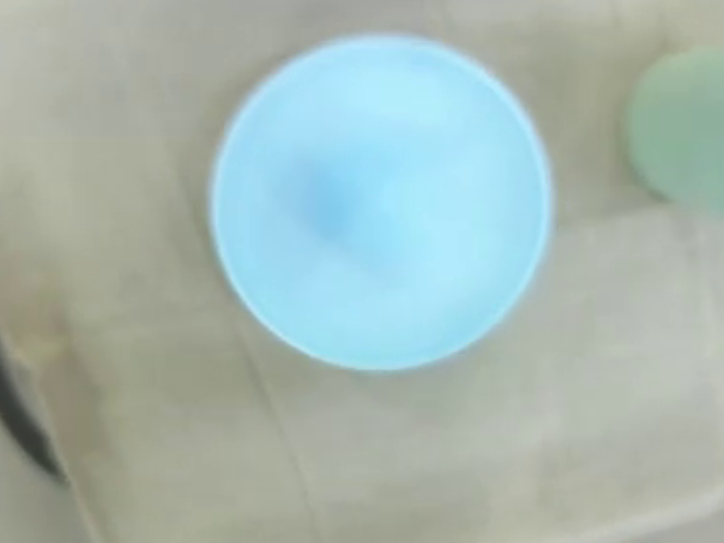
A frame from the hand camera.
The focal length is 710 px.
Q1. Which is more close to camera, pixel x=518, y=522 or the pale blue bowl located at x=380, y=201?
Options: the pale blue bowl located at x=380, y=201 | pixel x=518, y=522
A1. the pale blue bowl located at x=380, y=201

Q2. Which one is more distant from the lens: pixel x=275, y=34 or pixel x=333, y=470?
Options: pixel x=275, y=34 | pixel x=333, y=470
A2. pixel x=333, y=470

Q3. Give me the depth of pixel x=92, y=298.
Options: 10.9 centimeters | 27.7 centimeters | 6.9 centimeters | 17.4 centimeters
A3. 27.7 centimeters

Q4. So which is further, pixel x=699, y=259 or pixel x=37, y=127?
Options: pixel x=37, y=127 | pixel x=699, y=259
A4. pixel x=699, y=259

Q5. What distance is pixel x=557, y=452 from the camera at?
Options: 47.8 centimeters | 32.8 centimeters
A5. 32.8 centimeters

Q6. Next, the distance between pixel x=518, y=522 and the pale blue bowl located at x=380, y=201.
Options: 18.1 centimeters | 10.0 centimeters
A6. 18.1 centimeters

